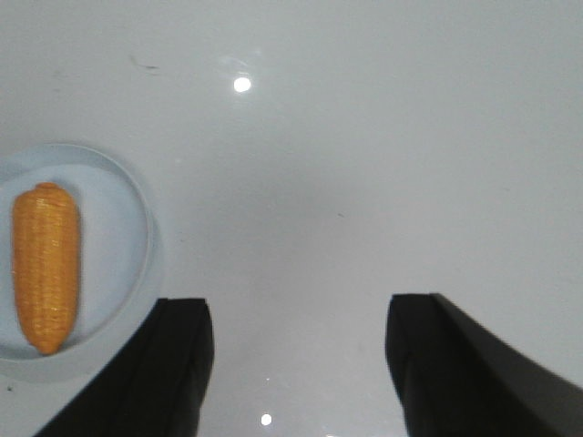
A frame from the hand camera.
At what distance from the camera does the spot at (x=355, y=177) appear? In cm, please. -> It's roughly 40.0 cm from the lens.
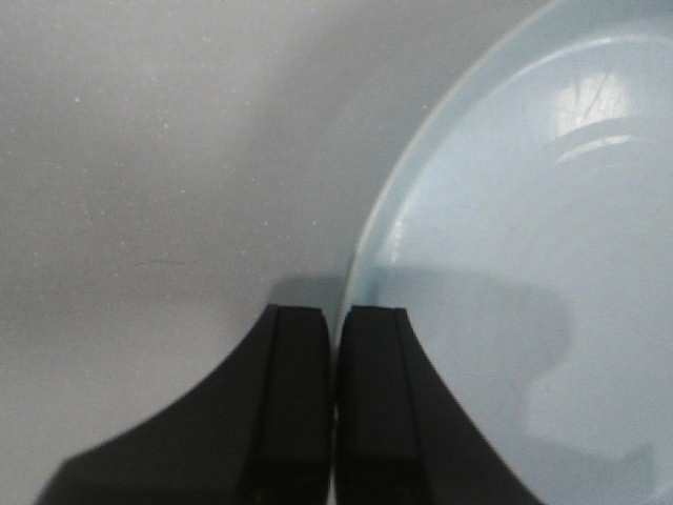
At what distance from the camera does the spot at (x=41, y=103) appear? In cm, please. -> It's roughly 12.4 cm from the lens.
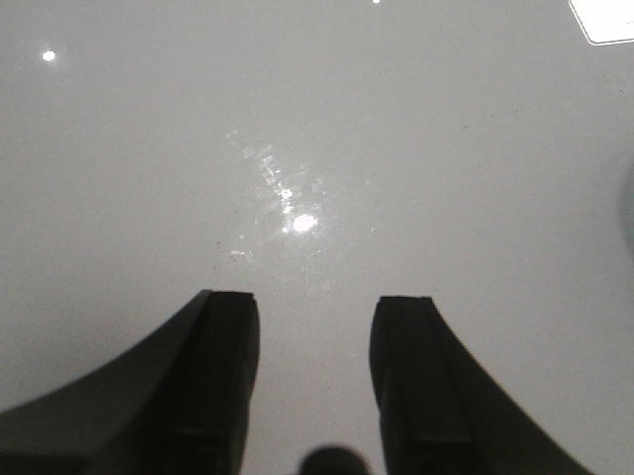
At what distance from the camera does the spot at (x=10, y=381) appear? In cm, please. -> It's roughly 32.7 cm from the lens.
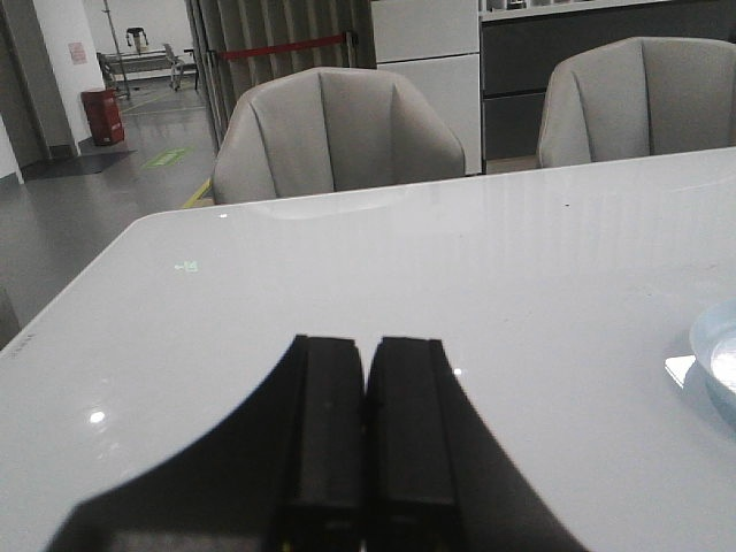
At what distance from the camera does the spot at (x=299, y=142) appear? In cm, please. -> It's roughly 115.6 cm from the lens.
